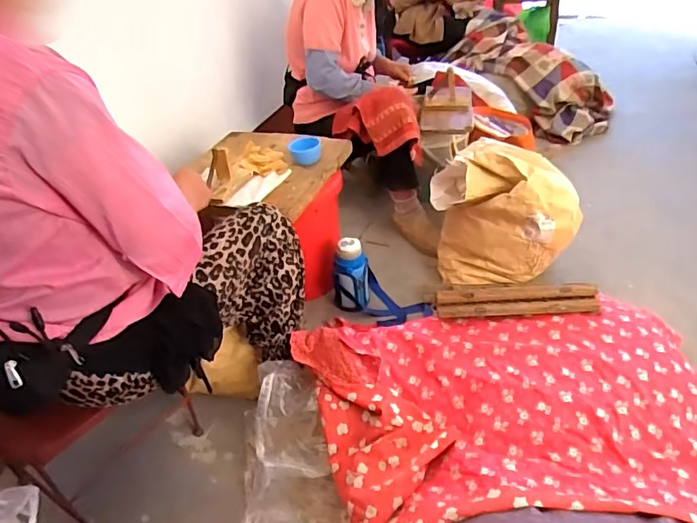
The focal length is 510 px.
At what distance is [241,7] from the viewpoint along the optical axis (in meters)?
1.97

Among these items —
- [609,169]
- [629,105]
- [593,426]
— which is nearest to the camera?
[593,426]

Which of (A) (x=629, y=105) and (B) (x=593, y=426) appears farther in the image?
(A) (x=629, y=105)

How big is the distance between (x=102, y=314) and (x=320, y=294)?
2.375ft

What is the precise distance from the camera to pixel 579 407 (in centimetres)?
84.3

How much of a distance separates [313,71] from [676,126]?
1.67 metres

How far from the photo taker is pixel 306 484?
1031mm

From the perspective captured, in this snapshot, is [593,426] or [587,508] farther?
[593,426]

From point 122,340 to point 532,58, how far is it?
82.62 inches

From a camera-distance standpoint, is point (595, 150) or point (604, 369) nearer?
point (604, 369)

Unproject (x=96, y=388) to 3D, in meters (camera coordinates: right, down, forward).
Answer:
(-0.389, 0.196, 0.780)

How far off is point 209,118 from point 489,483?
179.4cm

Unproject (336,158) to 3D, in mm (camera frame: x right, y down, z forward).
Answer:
(-32, -262, 1283)

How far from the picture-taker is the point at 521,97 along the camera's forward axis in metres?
2.21

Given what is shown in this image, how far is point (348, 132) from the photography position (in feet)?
5.11

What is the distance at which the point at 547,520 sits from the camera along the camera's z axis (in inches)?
25.87

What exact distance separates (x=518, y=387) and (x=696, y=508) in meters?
0.29

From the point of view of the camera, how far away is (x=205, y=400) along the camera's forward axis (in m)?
1.14

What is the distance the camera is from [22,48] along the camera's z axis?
0.56 metres

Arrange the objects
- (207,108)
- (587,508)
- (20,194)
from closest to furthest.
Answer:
(20,194) → (587,508) → (207,108)

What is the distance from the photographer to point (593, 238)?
1448 millimetres

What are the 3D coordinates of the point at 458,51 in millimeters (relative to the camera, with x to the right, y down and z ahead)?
(544, -1036, 2501)

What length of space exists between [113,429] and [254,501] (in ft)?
1.11
